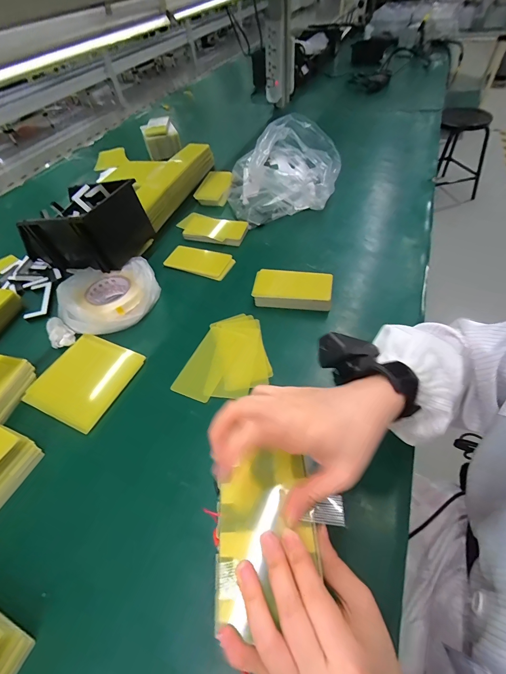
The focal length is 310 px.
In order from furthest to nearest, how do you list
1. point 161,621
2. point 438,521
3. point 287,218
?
point 287,218
point 438,521
point 161,621

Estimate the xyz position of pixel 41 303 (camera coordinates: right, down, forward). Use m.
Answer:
(-0.426, -0.067, 0.620)

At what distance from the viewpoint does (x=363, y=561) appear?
0.319 m

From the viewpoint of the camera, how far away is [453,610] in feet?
1.182

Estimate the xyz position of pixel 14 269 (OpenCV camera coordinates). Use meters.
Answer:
(-0.524, -0.149, 0.676)

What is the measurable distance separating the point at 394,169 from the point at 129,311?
0.802 meters

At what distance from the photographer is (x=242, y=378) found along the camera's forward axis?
0.477 meters

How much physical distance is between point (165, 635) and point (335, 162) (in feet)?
3.146

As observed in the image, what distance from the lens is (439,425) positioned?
0.892ft

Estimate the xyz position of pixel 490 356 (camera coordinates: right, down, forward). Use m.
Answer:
(0.235, 0.019, 0.305)

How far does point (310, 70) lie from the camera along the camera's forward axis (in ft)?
4.106

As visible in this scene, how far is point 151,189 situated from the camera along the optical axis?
772mm

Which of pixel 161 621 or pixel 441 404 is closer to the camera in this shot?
pixel 441 404

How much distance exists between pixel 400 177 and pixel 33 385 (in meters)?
0.951

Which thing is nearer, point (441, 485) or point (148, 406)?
point (148, 406)

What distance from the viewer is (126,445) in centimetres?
43.8

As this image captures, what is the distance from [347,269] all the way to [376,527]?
43.8 centimetres

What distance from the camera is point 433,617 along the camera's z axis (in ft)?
1.228

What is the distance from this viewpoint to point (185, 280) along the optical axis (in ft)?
2.178

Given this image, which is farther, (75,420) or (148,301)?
(148,301)

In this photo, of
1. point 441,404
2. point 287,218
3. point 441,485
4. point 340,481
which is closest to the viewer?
point 340,481

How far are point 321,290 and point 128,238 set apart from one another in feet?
1.394

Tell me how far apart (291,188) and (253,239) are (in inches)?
5.64
